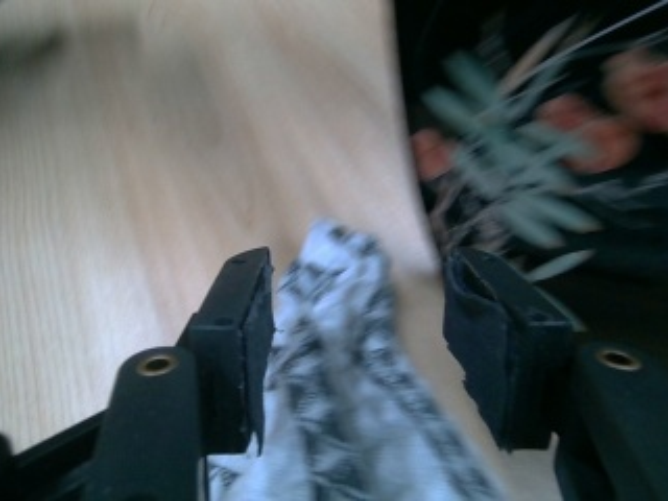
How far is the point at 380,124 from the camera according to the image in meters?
0.21

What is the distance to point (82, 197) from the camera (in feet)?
0.60

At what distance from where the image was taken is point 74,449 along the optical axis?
0.199ft

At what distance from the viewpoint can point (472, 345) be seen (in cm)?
8.7

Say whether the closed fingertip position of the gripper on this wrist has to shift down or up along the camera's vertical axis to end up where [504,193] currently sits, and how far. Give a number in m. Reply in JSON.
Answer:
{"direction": "up", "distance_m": 0.021}

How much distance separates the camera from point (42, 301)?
0.16 metres

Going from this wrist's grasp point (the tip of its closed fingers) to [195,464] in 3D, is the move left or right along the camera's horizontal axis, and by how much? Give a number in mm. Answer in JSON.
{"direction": "left", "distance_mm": 21}

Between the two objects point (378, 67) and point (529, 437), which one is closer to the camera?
point (529, 437)

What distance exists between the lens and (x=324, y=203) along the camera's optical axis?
18.3 centimetres

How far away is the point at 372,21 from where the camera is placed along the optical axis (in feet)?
0.82

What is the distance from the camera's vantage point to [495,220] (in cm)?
12.5

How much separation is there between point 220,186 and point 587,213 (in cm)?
13.4

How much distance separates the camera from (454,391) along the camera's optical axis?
14.3 centimetres

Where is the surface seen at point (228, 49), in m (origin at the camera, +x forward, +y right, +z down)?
(0.237, -0.056, -0.106)

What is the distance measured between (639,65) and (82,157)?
0.20 m

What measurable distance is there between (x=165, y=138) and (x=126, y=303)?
82 mm

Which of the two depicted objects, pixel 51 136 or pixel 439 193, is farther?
pixel 51 136

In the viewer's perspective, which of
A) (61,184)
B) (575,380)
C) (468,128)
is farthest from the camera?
(61,184)

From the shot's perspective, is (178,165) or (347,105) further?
(347,105)

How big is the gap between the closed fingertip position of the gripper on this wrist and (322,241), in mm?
52

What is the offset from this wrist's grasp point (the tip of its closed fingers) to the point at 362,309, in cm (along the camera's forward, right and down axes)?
(3.9, 0.3, 1.3)

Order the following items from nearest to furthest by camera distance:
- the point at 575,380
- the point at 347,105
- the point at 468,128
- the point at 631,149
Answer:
the point at 575,380
the point at 631,149
the point at 468,128
the point at 347,105

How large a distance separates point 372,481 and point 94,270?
0.396ft

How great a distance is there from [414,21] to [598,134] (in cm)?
4.7

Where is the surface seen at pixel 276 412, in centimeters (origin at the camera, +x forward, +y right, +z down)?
(13.7, -1.7, 4.9)

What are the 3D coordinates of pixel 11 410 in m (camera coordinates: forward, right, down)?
(0.138, -0.101, 0.050)

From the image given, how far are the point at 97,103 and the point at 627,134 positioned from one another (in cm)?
21.7
